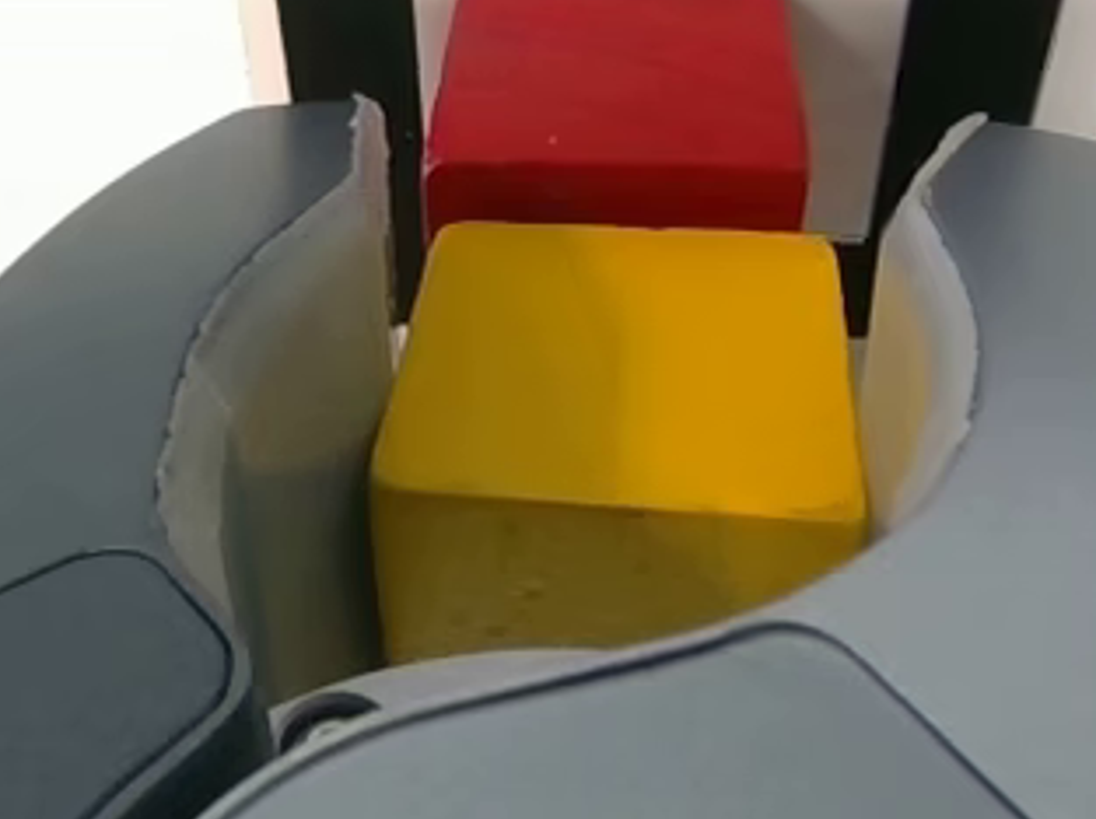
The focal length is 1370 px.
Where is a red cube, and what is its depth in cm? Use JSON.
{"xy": [621, 103], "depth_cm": 14.9}
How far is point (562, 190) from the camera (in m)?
0.144
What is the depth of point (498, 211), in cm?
14.6
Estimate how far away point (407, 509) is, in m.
0.110
